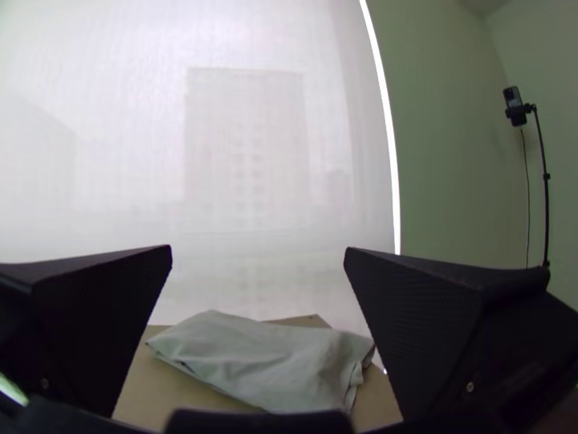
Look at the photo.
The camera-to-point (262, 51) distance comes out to 60.5 cm.
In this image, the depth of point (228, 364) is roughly 38.2 cm.
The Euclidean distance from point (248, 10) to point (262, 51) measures 14.4 cm.
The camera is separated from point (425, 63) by 77.8 cm.
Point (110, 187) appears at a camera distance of 51.3 cm.
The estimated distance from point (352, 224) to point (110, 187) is 58.2 cm.
